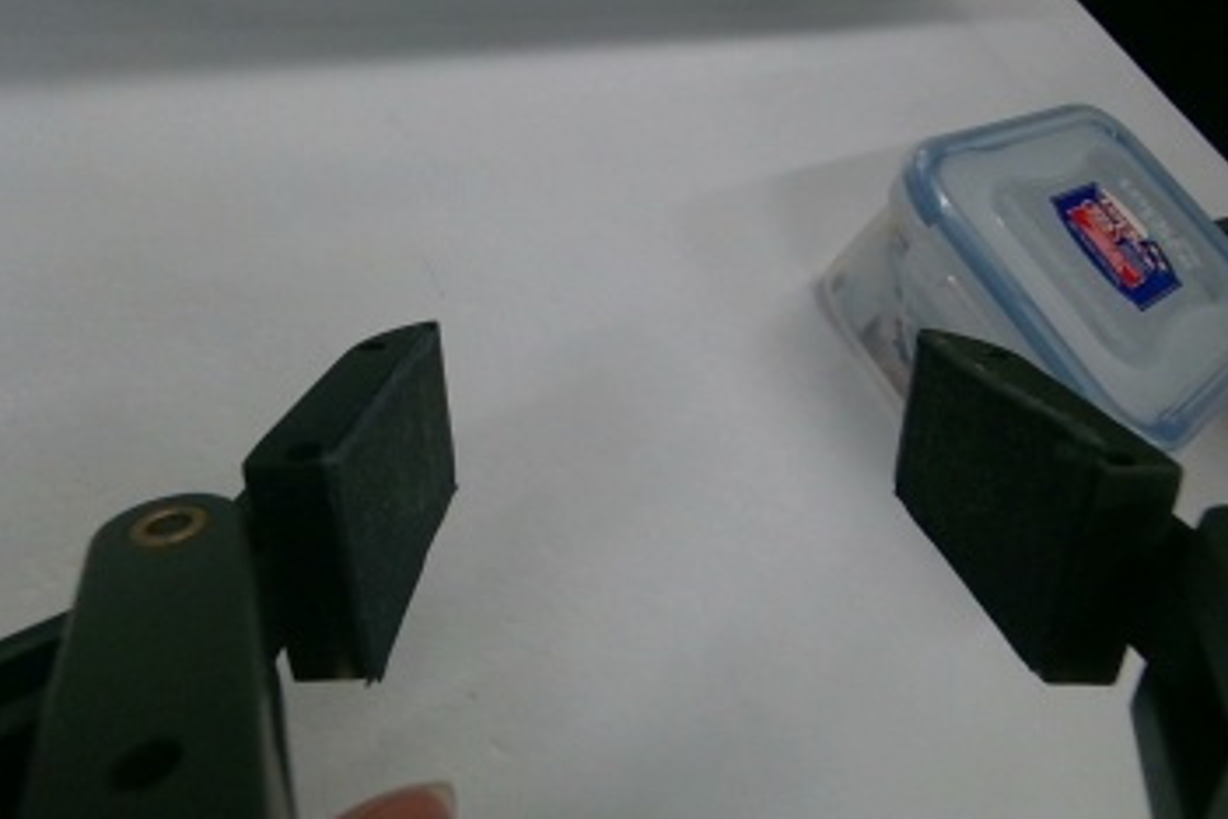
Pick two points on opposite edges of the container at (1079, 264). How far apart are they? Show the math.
Physical size ≈ 8.9 cm
Edges: (905, 154), (1189, 439)
Size in the image = √((1189 − 905)² + (439 − 154)²) = 402 px
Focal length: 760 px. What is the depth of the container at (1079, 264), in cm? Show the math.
Depth = focal length × physical size / size in the image = 760 × 8.9 / 402 = 16.8 cm
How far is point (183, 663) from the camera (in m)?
0.055
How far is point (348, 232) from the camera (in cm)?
16.3
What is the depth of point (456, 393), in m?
0.155
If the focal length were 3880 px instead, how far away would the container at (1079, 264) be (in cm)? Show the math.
Depth = focal length × physical size / size in the image = 3880 × 8.9 / 402 = 85.9 cm
